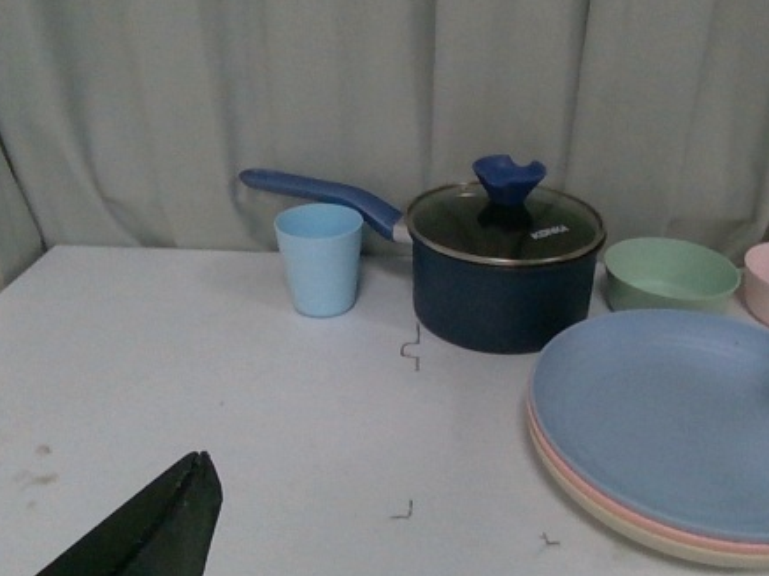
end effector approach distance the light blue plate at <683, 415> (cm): 32.2
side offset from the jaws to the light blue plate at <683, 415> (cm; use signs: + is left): -17.9
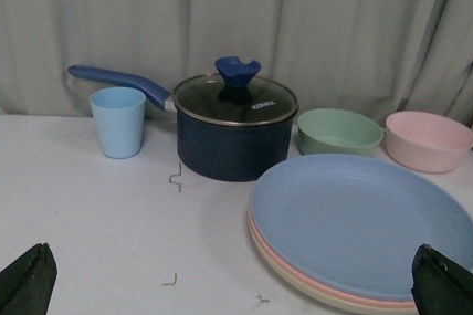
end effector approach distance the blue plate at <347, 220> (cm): 32.2
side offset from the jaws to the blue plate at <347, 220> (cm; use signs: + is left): -17.9
